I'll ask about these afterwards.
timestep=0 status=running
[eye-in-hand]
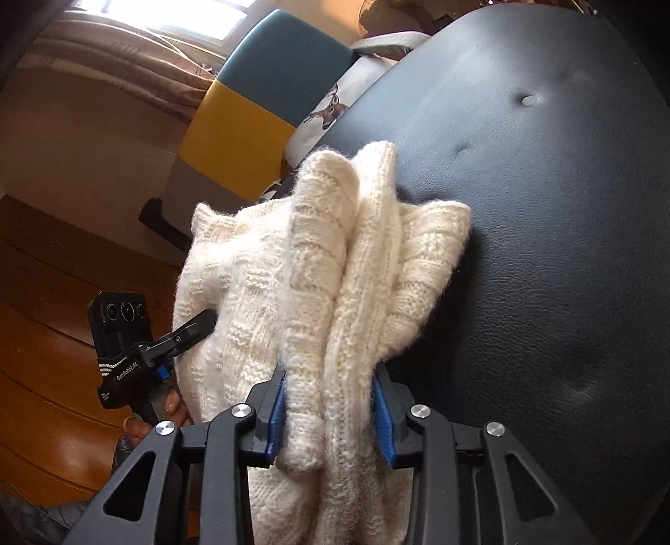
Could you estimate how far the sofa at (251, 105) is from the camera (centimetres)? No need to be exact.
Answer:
approximately 73 cm
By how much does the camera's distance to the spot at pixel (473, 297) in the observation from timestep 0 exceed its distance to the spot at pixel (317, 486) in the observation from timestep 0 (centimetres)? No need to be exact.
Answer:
approximately 4 cm
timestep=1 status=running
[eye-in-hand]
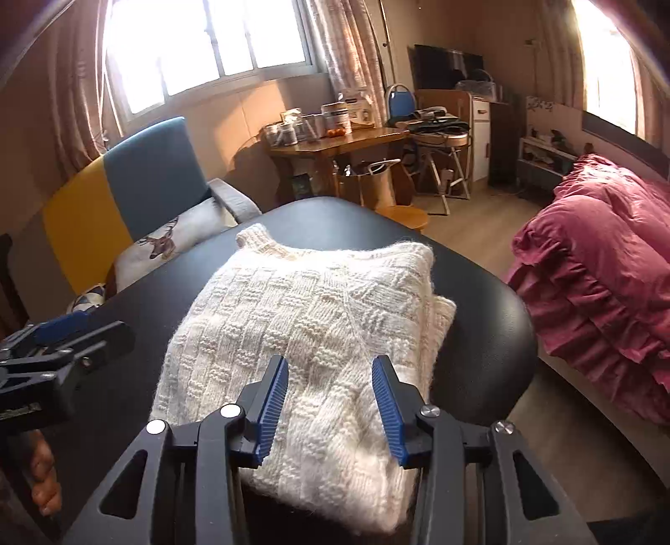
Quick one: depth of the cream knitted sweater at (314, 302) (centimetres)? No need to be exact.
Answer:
approximately 20 cm
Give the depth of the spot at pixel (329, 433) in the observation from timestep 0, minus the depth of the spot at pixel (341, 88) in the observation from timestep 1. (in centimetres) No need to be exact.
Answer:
-95 cm
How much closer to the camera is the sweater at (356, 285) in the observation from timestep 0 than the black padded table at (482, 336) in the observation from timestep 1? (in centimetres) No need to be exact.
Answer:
13 cm
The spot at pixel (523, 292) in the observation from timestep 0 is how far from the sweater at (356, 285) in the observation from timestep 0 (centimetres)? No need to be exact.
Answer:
approximately 9 cm
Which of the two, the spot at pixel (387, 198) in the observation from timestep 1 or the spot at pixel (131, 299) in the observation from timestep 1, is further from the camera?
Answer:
the spot at pixel (387, 198) in the observation from timestep 1
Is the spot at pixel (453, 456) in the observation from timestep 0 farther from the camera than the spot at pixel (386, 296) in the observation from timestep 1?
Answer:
no
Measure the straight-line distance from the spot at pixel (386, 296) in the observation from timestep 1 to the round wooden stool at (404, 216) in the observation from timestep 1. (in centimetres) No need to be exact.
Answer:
approximately 97 cm
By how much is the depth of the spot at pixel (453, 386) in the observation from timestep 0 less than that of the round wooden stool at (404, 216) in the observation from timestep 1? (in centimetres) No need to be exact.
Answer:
93 cm
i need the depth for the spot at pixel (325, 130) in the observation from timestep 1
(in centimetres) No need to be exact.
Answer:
approximately 101 cm
